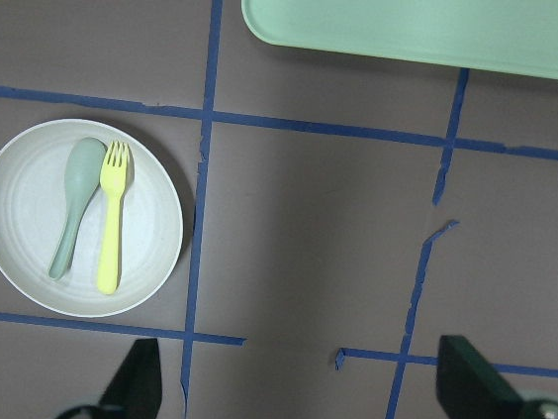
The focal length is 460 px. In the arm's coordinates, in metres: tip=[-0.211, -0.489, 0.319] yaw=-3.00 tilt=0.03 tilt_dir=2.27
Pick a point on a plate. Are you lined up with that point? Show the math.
Plate: pixel (22, 200)
Spot straight below the gripper: (277, 202)
Error right in the image: about -0.259 m
Error up in the image: about 0.007 m
Image right, in the arm's axes = (cos(yaw), sin(yaw)) = (cos(-3.00), sin(-3.00)) = (-0.990, -0.141)
Image up, in the arm's axes = (-sin(yaw), cos(yaw)) = (0.141, -0.990)
Move = error right * image right + error up * image up = -0.259 * (-0.990, -0.141) + 0.007 * (0.141, -0.990) = (0.257, 0.030) m
Goal = tip + move = (-0.211, -0.489) + (0.257, 0.030) = (0.046, -0.459) m
Distance to move = sqrt(0.257^2 + 0.030^2) = 0.259 m
Lined up (within 0.02 m)? 0.259 >= 0.02, so no
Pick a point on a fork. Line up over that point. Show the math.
Fork: pixel (116, 157)
Spot straight below the gripper: (277, 202)
Error right in the image: about -0.154 m
Error up in the image: about 0.048 m
Image right, in the arm's axes = (cos(yaw), sin(yaw)) = (cos(-3.00), sin(-3.00)) = (-0.990, -0.141)
Image up, in the arm's axes = (-sin(yaw), cos(yaw)) = (0.141, -0.990)
Move = error right * image right + error up * image up = -0.154 * (-0.990, -0.141) + 0.048 * (0.141, -0.990) = (0.159, -0.026) m
Goal = tip + move = (-0.211, -0.489) + (0.159, -0.026) = (-0.052, -0.515) m
Distance to move = sqrt(0.159^2 + (-0.026)^2) = 0.161 m
Lined up already (within 0.02 m)? 0.161 >= 0.02, so no
